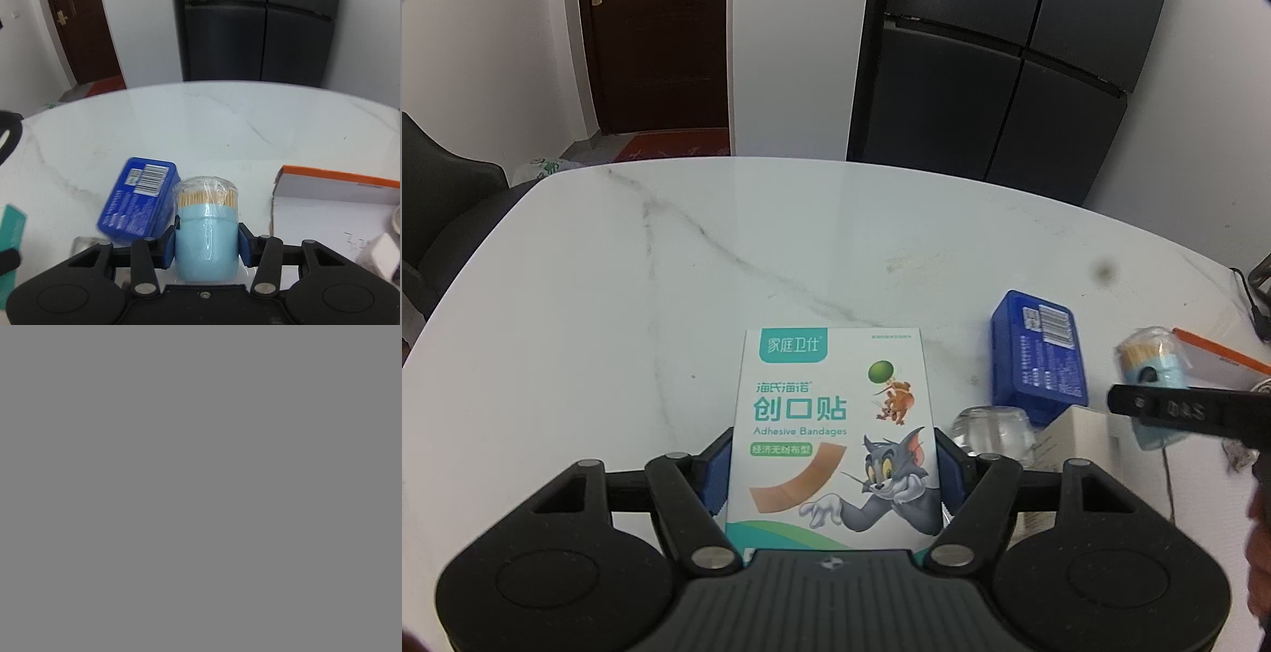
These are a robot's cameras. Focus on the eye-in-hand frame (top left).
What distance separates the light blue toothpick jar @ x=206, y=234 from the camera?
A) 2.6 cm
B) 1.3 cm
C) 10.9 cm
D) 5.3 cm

C) 10.9 cm

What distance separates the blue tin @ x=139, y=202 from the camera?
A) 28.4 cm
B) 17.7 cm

B) 17.7 cm

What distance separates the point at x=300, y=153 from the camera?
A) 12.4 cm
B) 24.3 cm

B) 24.3 cm

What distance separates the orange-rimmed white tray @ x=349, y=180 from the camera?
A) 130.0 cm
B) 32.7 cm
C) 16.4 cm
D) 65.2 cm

C) 16.4 cm

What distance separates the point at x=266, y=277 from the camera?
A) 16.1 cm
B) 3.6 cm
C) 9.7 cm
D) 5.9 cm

D) 5.9 cm

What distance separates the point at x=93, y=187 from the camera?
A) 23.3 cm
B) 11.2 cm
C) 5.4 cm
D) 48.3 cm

A) 23.3 cm

